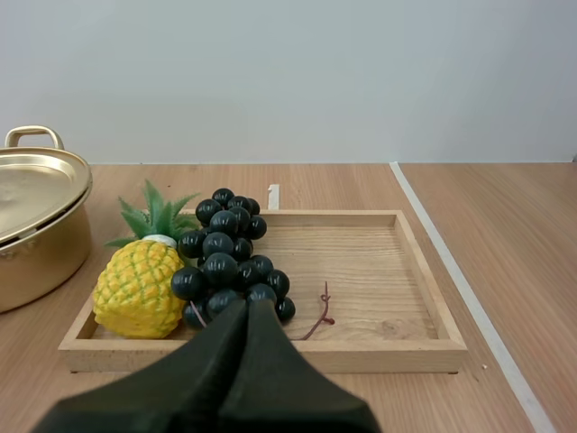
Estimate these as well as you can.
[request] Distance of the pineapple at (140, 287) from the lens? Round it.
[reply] About 21 centimeters
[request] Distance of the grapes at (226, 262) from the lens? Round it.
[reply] About 21 centimeters
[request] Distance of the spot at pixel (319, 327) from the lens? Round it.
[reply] About 25 centimeters
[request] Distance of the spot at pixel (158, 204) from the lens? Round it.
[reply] About 28 centimeters
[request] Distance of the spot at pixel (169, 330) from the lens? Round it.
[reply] About 23 centimeters
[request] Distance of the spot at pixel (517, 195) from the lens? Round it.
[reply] About 41 centimeters
